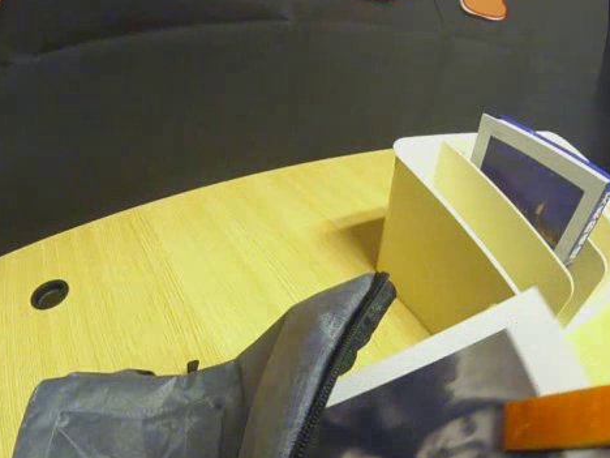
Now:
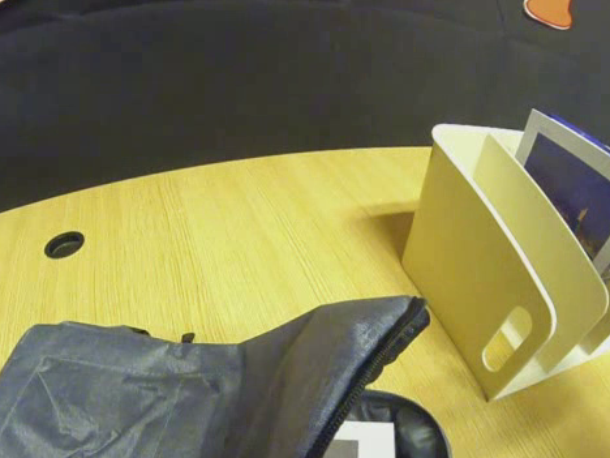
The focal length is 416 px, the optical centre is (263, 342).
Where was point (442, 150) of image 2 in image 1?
[403, 163]
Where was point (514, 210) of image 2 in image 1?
[475, 212]
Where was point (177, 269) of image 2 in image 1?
[167, 305]
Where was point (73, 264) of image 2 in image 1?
[62, 312]
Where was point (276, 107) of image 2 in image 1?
[232, 132]
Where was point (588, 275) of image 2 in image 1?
[551, 264]
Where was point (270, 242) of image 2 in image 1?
[249, 267]
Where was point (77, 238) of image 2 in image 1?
[60, 285]
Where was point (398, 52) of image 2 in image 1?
[342, 64]
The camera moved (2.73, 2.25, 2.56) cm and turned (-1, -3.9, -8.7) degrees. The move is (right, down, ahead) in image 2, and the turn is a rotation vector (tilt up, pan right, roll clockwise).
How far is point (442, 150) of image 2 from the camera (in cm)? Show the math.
Same point in image 1: (403, 163)
Lens distortion: too large to triangulate
Depth ≈ 33.3 cm
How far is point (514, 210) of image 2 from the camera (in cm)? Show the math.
Same point in image 1: (475, 212)
Lens distortion: too large to triangulate
Depth ≈ 36.2 cm
